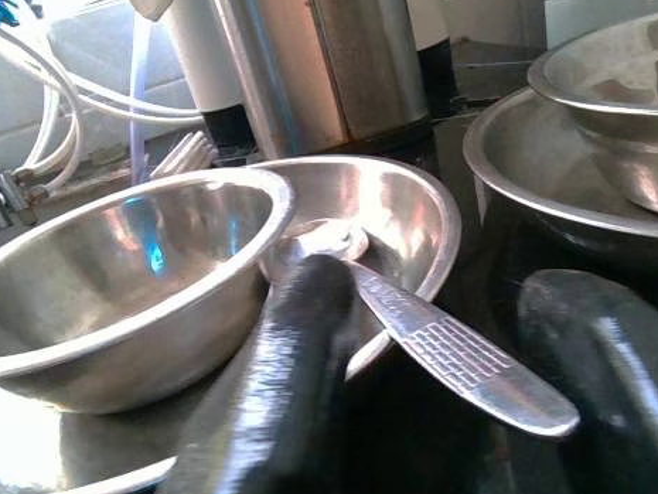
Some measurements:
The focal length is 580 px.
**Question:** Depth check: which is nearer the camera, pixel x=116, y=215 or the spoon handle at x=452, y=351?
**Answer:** The spoon handle at x=452, y=351.

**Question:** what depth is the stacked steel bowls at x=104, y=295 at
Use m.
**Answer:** 0.218 meters.

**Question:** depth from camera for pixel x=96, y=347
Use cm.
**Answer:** 13.9 centimeters.

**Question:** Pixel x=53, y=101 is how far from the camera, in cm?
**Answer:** 52.3 centimeters.

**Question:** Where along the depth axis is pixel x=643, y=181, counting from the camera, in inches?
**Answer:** 6.7 inches.

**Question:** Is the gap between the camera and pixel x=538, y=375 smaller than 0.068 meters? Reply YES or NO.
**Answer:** NO.

